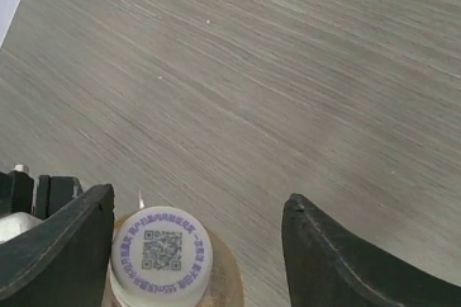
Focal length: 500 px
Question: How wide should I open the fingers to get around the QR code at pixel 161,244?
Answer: 11 mm

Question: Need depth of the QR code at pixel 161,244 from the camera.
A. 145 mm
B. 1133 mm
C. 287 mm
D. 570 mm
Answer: A

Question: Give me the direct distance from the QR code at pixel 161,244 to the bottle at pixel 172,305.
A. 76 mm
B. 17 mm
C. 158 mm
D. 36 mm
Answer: B

